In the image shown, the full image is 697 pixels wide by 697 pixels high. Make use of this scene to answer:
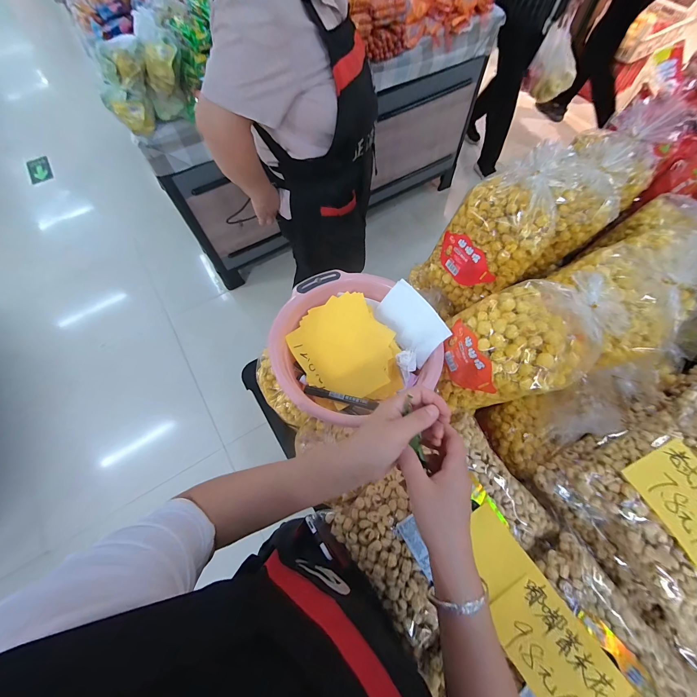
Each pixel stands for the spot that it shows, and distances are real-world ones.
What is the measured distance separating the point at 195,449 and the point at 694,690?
2.52 meters

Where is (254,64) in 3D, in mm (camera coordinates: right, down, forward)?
(-169, -511, 550)

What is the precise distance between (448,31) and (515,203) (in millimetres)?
1249

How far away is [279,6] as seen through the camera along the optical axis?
0.52 metres

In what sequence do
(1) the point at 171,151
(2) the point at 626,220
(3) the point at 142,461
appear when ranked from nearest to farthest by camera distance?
(2) the point at 626,220
(1) the point at 171,151
(3) the point at 142,461

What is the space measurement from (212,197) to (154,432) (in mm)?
1759

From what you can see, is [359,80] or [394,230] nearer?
[359,80]

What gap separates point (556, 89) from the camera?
172.1 cm

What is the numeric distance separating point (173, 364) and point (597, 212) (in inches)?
96.20

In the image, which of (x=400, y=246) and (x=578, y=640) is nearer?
(x=578, y=640)

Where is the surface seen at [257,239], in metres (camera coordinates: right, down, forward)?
(-0.472, -0.563, 1.586)

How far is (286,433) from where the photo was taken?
2.127ft

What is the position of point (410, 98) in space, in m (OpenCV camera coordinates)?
(0.273, -1.102, 1.349)

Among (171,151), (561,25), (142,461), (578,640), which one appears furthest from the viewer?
(142,461)

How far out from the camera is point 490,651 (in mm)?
281

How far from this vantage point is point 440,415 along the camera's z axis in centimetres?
34.7

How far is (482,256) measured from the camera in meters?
0.54

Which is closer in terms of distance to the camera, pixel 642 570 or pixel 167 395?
pixel 642 570

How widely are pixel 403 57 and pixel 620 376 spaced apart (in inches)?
53.12

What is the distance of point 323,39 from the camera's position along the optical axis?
1.928ft

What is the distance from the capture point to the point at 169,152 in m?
1.05

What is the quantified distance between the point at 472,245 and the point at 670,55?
1.643 ft

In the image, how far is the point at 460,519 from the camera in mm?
309
